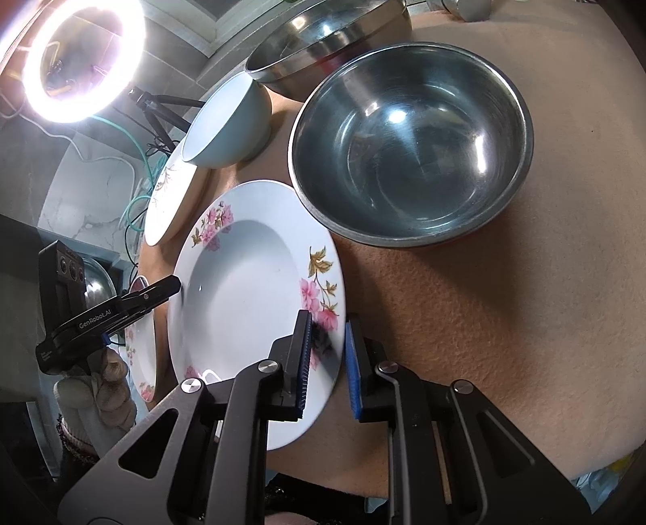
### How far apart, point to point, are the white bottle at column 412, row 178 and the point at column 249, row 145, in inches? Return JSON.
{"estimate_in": null}

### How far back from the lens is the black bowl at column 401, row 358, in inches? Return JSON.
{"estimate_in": null}

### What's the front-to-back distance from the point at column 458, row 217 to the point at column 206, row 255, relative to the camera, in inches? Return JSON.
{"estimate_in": 4}

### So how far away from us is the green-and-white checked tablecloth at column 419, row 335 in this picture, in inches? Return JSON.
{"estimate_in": null}

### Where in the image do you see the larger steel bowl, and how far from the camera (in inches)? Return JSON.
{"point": [323, 44], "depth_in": 4}

